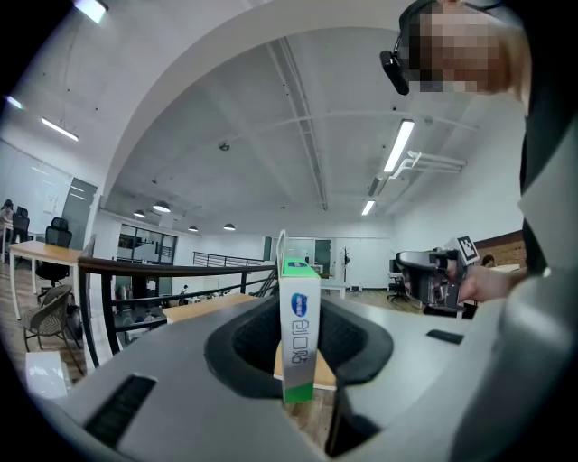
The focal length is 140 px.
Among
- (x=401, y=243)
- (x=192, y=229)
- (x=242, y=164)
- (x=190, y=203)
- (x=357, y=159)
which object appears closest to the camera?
(x=357, y=159)

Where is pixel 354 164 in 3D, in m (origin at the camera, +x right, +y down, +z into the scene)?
(1.518, -1.529, 2.882)

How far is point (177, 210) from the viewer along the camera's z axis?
5.481m

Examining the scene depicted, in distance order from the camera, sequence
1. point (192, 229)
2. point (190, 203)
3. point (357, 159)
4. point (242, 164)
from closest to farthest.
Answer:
1. point (357, 159)
2. point (242, 164)
3. point (190, 203)
4. point (192, 229)

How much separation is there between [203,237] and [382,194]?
8.199m

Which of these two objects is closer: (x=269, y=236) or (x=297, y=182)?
(x=297, y=182)

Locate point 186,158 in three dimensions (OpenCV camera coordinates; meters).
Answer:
(-2.707, -1.851, 2.817)

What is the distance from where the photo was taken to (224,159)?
3.030 metres

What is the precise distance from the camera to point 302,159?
3052mm

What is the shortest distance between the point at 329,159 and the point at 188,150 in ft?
11.137

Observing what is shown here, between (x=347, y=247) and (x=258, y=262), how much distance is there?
382.1 cm

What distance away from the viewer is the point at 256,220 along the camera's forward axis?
6299 mm

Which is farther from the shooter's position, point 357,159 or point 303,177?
point 303,177

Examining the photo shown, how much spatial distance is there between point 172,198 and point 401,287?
29.643 feet

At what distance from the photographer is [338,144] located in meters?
2.408

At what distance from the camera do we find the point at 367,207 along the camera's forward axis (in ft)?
12.316

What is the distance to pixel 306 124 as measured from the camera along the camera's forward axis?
200.4 cm

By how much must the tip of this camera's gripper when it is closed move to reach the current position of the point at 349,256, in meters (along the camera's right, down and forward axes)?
(2.263, 1.020, 4.869)

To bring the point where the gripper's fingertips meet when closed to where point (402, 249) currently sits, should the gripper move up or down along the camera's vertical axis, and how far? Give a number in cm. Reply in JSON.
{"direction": "down", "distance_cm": 65.5}

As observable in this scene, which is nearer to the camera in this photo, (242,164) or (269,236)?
(242,164)

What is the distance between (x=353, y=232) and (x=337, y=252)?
1024 mm

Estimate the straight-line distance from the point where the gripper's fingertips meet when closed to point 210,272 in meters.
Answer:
1.311

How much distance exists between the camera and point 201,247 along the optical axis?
6.752 meters

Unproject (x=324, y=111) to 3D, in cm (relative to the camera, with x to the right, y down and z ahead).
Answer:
(55.6, -190.8, 176.6)

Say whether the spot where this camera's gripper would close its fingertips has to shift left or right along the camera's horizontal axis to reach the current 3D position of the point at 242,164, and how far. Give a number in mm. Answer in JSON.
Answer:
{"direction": "left", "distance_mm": 1260}

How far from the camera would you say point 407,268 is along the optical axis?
0.680 feet

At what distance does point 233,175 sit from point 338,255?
15.290 feet
